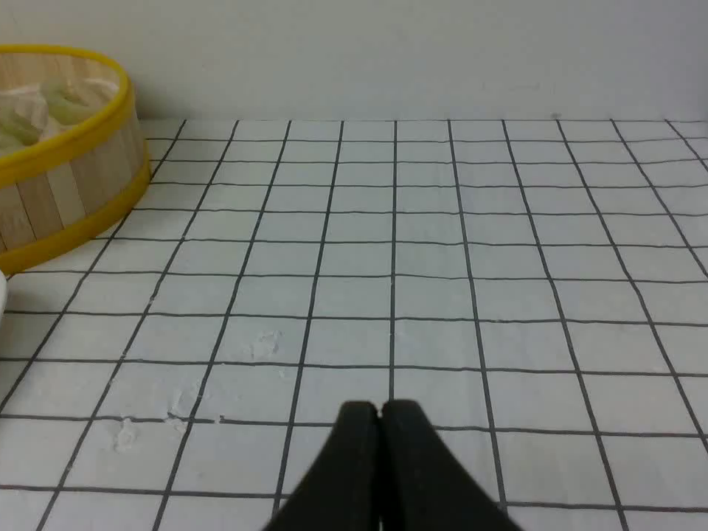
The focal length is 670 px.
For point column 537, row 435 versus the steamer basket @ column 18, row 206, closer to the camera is point column 537, row 435.
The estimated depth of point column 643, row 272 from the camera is 0.39 m.
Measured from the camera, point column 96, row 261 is 0.40 m away.
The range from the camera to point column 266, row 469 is 0.28 m.
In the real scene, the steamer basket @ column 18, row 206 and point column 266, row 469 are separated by 0.22 m, point to point.
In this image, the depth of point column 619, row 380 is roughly 0.32 m.
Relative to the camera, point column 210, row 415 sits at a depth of 0.30 m.
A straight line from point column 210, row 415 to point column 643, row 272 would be 0.26 m long.
